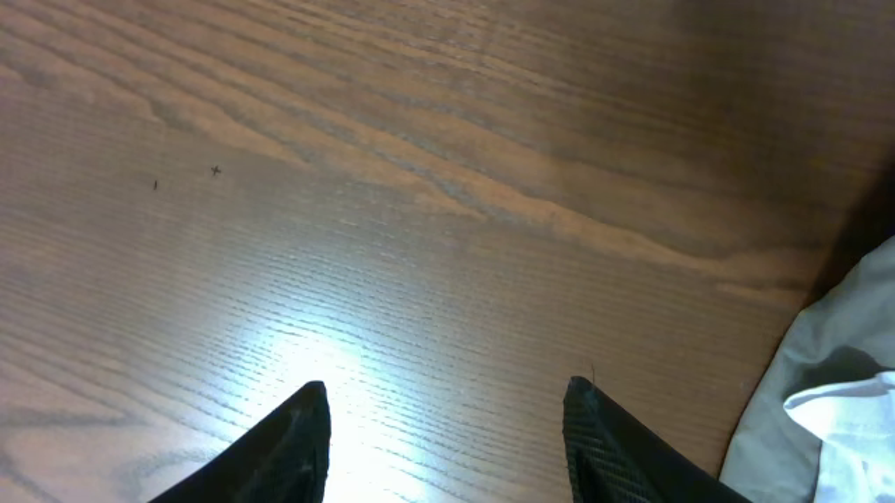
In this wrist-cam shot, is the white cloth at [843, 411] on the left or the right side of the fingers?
right
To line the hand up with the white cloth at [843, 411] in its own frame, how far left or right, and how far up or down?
right by 212 mm, then down by 107 mm
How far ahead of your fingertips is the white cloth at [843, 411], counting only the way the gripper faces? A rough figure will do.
roughly 112 mm
